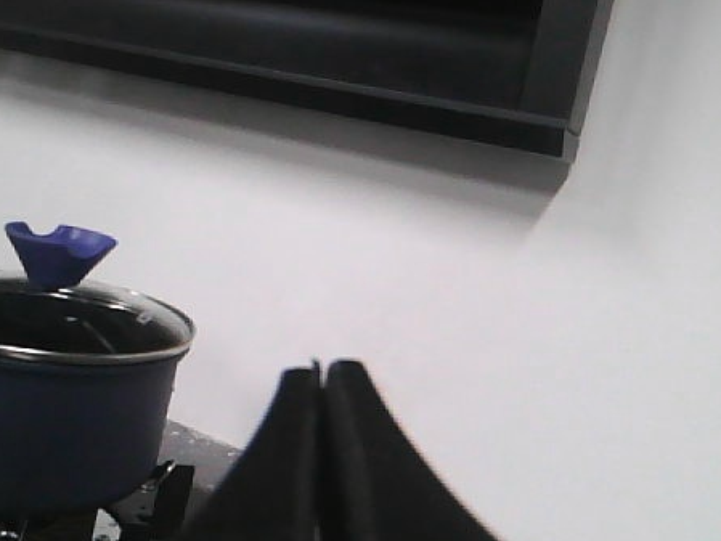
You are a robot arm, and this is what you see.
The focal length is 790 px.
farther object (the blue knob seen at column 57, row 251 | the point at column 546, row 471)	the point at column 546, row 471
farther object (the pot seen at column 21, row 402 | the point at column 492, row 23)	the point at column 492, row 23
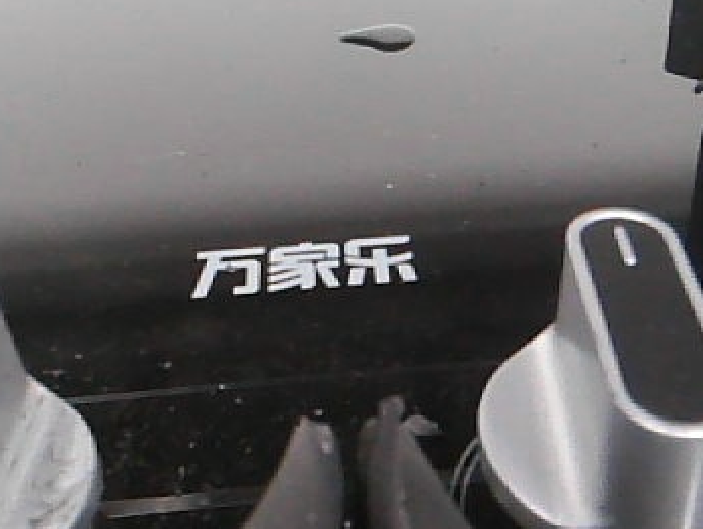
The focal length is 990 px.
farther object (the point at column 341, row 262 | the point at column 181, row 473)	the point at column 341, row 262
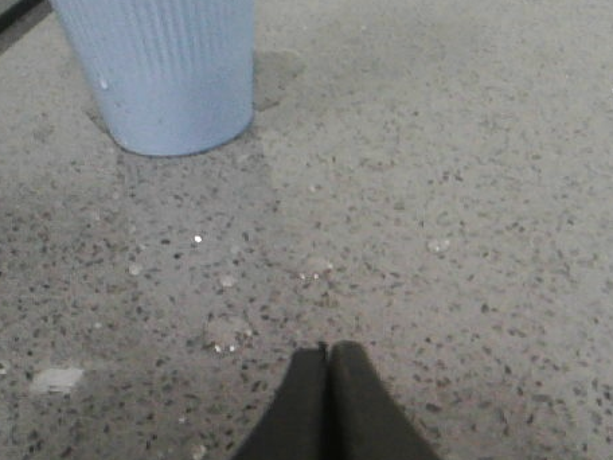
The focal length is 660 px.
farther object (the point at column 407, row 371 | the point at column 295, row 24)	the point at column 295, row 24
